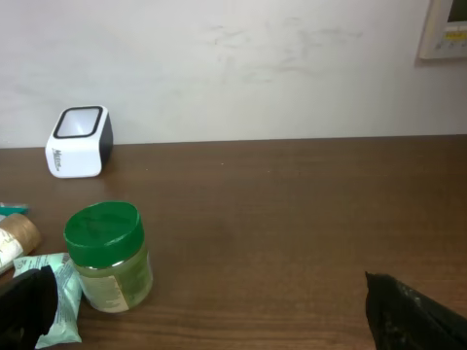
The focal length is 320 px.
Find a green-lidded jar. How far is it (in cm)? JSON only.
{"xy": [104, 232], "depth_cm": 26.7}
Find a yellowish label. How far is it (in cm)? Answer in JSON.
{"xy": [452, 35], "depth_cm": 53.4}
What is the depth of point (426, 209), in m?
0.405
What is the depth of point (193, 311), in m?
0.292
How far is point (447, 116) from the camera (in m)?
0.598
